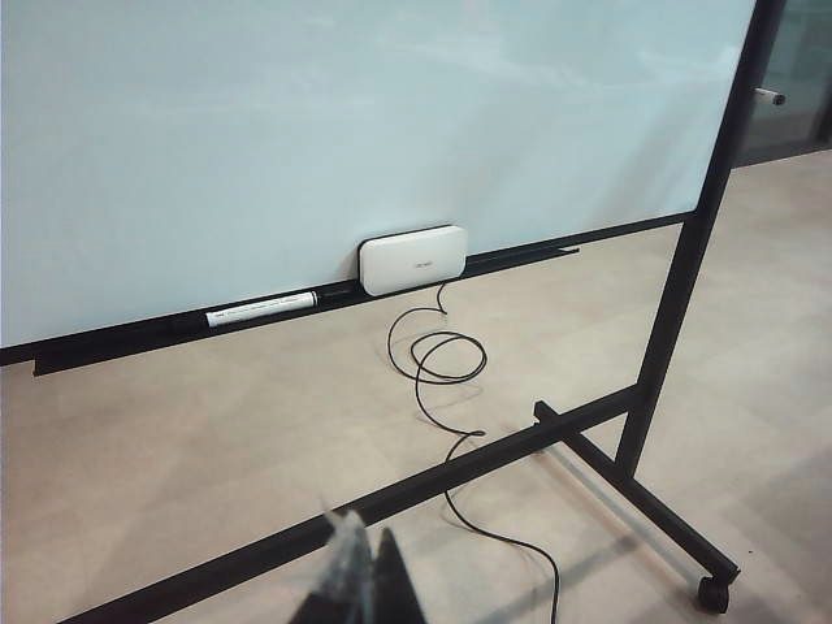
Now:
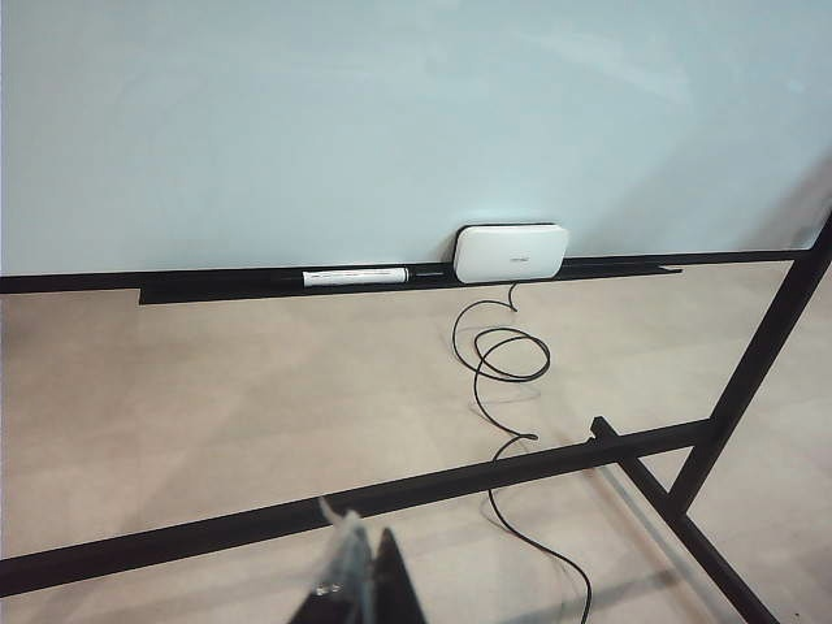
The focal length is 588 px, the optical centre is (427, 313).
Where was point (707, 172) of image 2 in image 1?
[585, 154]
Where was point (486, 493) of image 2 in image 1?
[444, 497]
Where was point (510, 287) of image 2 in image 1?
[436, 291]
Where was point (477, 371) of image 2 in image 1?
[417, 379]
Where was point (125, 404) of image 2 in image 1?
[55, 482]
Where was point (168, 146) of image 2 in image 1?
[36, 209]
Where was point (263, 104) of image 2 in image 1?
[130, 152]
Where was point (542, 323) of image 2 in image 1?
[473, 320]
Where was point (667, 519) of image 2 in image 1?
[618, 486]
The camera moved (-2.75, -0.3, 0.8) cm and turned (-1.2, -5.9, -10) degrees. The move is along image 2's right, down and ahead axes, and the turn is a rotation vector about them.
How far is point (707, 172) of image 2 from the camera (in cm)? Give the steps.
In image 1: (585, 154)
Lens distortion: small
Without the rotation = (585, 154) rotated by (1.2, 5.9, 10) degrees = (681, 171)
Shift in x = 681 - 707 = -26 px
Pixels from centre = 681 - 427 = 254 px
Depth = (focal length * move right - pixels from centre * move ahead) / shift = (588 * (-2.75) - 254 * 0.8) / (-26) = (-1617 - 203.2) / (-26) = -1820.2 / (-26) = 70.0 cm
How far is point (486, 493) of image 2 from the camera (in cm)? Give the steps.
In image 1: (444, 497)
Lens distortion: small
Without the rotation = (444, 497) rotated by (1.2, 5.9, 10) degrees = (473, 490)
Shift in x = 473 - 486 = -13 px
Pixels from centre = 473 - 427 = 46 px
Depth = (focal length * move right - pixels from centre * move ahead) / shift = (588 * (-2.75) - 46 * 0.8) / (-13) = (-1617 - 36.8) / (-13) = -1653.8 / (-13) = 127.2 cm
